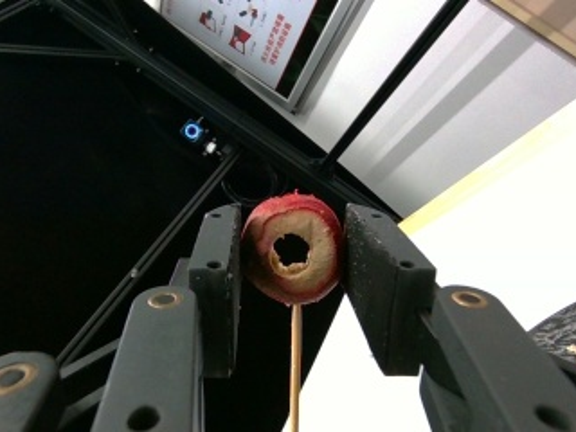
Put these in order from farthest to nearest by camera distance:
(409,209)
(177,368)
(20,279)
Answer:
(409,209) > (20,279) > (177,368)

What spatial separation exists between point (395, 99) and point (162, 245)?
1.013 metres

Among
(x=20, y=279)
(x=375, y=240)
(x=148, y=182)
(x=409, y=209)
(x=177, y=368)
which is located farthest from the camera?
(x=409, y=209)

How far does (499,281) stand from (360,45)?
4.299 feet

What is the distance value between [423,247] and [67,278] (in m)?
1.149

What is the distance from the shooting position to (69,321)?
1.173 m

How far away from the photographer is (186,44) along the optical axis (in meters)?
1.535

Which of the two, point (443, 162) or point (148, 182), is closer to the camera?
point (148, 182)

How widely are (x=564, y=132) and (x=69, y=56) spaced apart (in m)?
1.569

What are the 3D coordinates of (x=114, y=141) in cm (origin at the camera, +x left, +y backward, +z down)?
(64.9, -141.6, -27.9)

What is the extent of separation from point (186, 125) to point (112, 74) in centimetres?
35.2

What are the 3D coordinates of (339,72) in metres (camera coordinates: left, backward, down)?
(-0.196, -1.530, -0.556)

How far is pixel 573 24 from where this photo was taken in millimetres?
1166

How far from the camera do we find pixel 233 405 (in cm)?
126.5

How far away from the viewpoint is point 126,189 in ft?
4.508

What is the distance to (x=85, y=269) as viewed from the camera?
1.234 metres

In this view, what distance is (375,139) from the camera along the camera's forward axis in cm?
165.1

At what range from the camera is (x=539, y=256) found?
277 millimetres

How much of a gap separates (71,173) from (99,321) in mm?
521

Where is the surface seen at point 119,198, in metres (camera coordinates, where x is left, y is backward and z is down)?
(0.600, -1.354, -0.061)

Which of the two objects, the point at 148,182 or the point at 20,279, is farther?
the point at 148,182

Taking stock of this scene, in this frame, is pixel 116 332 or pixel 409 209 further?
pixel 409 209

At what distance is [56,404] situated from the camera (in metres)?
0.053
